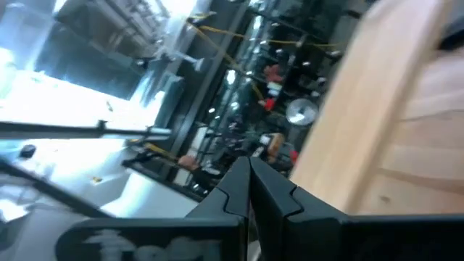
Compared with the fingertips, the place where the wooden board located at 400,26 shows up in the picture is higher.
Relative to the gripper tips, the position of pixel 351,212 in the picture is lower.
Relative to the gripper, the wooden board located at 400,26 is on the right.
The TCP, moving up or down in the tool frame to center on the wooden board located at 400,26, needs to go 7.4 centimetres up.
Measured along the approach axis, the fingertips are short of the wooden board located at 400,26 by 20.4 centimetres.
